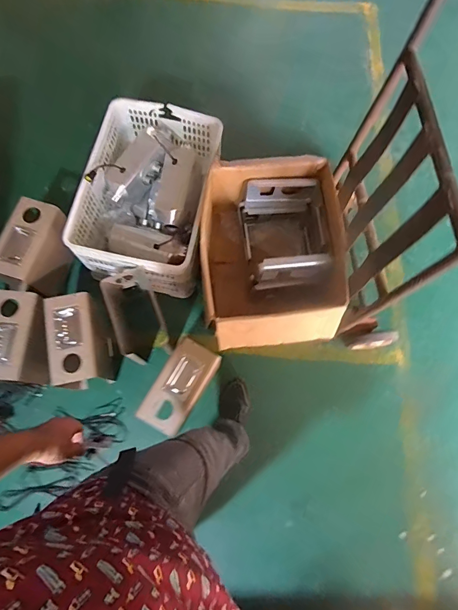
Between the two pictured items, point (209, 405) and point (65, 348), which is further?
point (209, 405)

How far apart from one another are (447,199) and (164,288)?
957mm

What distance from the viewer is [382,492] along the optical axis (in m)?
1.39

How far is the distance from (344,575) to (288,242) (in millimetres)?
1232

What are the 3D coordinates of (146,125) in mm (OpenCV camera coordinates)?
(-305, -662, 1400)

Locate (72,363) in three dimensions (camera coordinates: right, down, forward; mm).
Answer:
(-478, 178, 1163)

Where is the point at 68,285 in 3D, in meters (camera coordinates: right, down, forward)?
(-0.634, -0.077, 1.506)

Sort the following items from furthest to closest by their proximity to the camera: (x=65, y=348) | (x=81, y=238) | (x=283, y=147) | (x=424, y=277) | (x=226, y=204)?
(x=283, y=147) → (x=226, y=204) → (x=81, y=238) → (x=65, y=348) → (x=424, y=277)

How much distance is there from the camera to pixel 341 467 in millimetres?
1418

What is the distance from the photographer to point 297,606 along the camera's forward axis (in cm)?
126.4

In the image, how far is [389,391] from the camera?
4.830ft

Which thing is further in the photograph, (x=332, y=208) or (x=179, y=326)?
(x=179, y=326)

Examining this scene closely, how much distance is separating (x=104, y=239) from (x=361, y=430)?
47.82 inches

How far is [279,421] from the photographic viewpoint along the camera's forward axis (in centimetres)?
155.4

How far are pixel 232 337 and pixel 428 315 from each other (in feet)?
2.61

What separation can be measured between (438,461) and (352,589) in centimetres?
53.8

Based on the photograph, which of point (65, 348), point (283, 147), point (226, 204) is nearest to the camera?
point (65, 348)

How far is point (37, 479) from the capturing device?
4.055ft

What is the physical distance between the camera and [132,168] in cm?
137.5

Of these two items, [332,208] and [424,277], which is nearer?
[424,277]

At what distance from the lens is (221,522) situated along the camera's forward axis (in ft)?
4.29

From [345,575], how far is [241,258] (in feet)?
3.83

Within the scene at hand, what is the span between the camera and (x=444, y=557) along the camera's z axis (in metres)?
1.31
